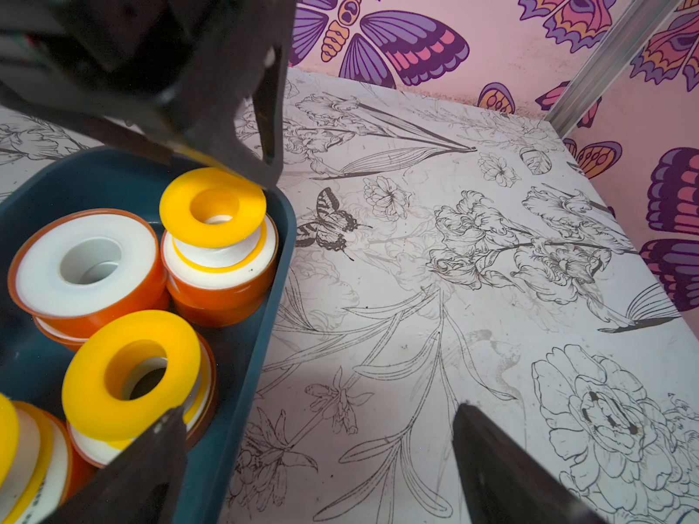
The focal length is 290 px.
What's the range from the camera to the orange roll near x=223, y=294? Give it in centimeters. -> 17.0 centimeters
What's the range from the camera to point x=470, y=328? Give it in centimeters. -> 26.1 centimeters
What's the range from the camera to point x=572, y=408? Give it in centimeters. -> 24.2 centimeters
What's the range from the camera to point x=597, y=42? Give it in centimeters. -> 48.0 centimeters
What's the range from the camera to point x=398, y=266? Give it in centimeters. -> 27.9 centimeters
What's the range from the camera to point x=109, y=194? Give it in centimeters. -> 20.4 centimeters
